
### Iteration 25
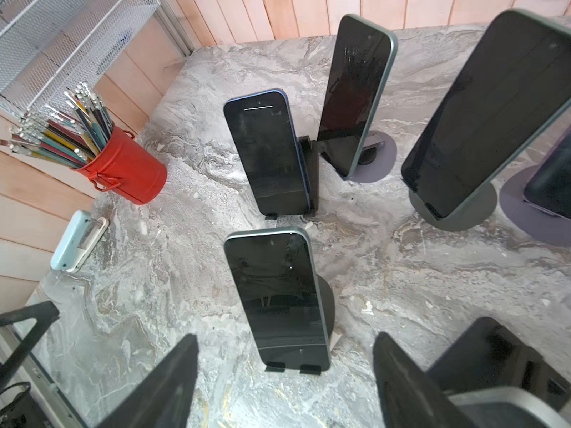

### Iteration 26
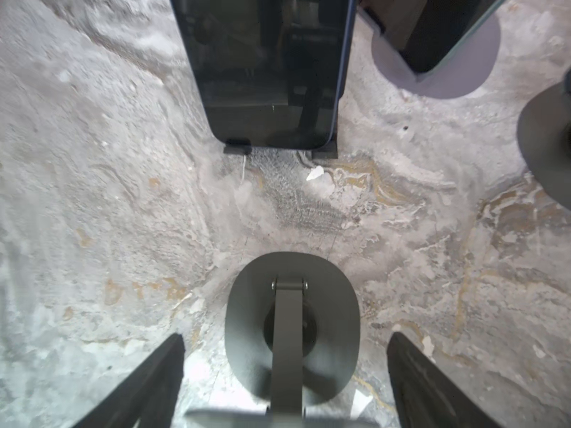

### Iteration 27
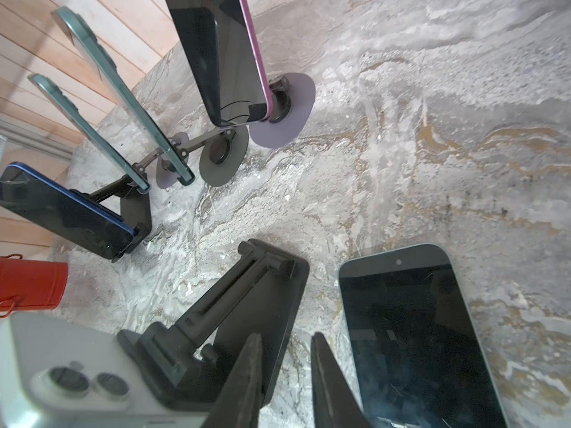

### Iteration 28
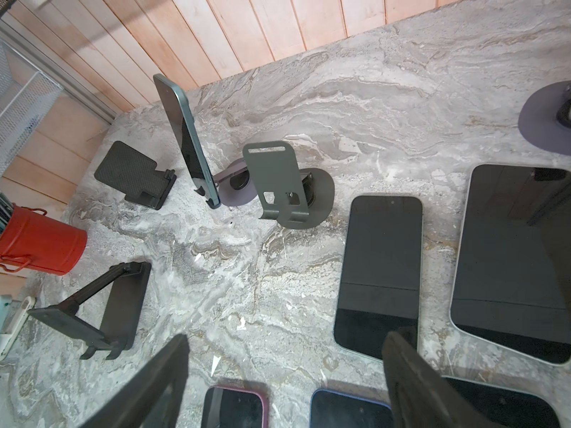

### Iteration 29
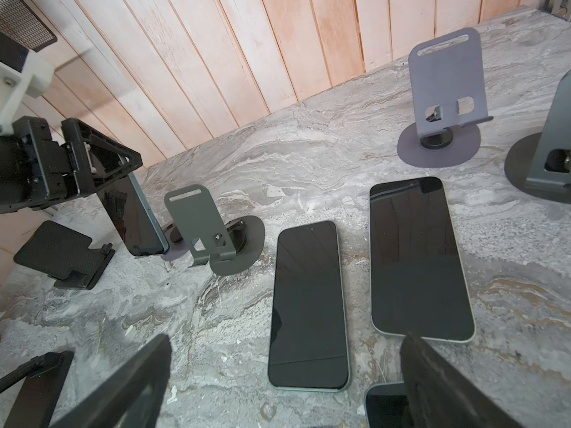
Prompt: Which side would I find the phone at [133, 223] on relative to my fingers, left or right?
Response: Left.

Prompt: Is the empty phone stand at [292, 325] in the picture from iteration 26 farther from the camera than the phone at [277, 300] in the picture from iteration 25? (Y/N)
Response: N.

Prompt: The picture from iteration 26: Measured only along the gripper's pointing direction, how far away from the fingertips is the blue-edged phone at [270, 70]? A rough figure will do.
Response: 63 millimetres.

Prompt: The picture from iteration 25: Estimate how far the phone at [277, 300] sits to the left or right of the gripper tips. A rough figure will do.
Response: 4 millimetres to the left.

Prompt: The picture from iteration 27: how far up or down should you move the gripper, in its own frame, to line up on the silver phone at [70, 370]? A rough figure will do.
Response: 18 millimetres down.

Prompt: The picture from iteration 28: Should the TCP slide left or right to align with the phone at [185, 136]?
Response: Left.

